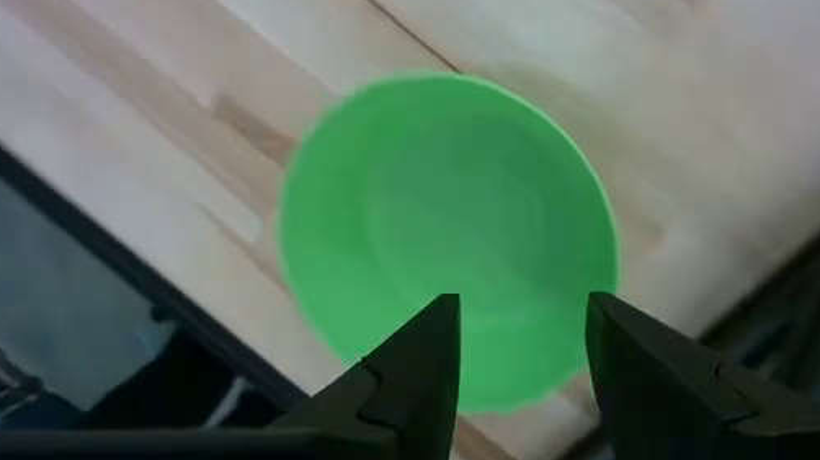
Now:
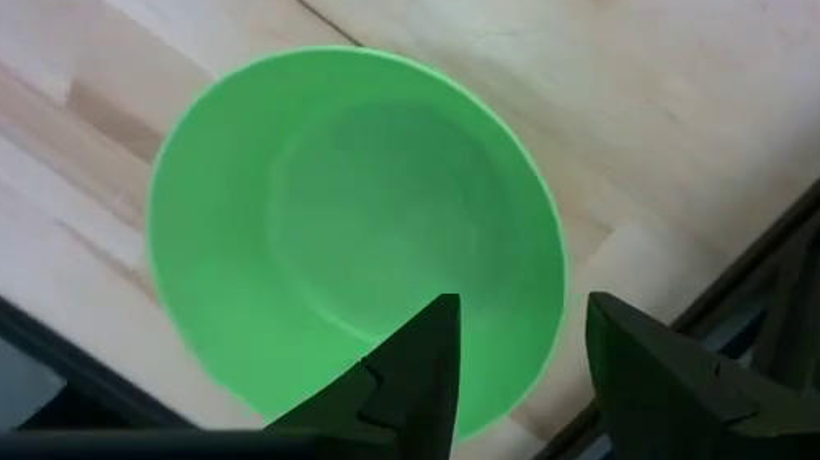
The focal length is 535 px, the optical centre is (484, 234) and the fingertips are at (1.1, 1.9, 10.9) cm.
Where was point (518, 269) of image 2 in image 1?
[576, 262]
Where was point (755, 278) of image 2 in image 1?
[793, 281]
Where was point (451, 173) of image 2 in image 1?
[523, 176]
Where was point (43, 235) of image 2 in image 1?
[188, 219]
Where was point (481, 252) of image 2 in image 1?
[545, 245]
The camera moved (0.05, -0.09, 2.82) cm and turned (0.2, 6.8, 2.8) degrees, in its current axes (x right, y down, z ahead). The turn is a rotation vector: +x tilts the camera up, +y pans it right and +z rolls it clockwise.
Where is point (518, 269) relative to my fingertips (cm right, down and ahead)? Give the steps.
In image 1: (576, 262)
Lens distortion: small
With the camera's turn undone = (576, 262) rotated by (-0.2, -6.8, -2.8) degrees = (513, 261)
Shift in y = 261 - 269 = -8 px, too small to triangulate
Depth ≈ 17.8 cm
Right of the camera = (x - centre x) × depth / focal length = (518 - 484) × 17.8 / 535 = 1.1 cm
Down from the camera = (y - centre y) × depth / focal length = (269 - 234) × 17.8 / 535 = 1.2 cm
From the fingertips = (right, down, depth) - fingertips = (1.1, 1.2, 17.8) - (1.1, 1.9, 10.9) = (0.0, -0.7, 6.9) cm
Between the fingers? no
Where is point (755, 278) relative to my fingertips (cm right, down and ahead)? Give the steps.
In image 1: (793, 281)
Lens distortion: small
With the camera's turn undone = (793, 281) rotated by (-0.2, -6.8, -2.8) degrees = (715, 267)
Shift in x = 715 - 755 = -40 px
Pixels from centre = 715 - 484 = 231 px
Depth = (focal length × move right - pixels from centre × move ahead) / shift = (535 × 0.05 - 231 × 2.82) / (-40) = (26.75 - 651.42) / (-40) = -624.67 / (-40) = 15.6 cm
Right of the camera = (x - centre x) × depth / focal length = (755 - 484) × 15.6 / 535 = 7.9 cm
Down from the camera = (y - centre y) × depth / focal length = (278 - 234) × 15.6 / 535 = 1.3 cm
From the fingertips = (right, down, depth) - fingertips = (7.9, 1.3, 15.6) - (1.1, 1.9, 10.9) = (6.8, -0.6, 4.7) cm
Between the fingers? no
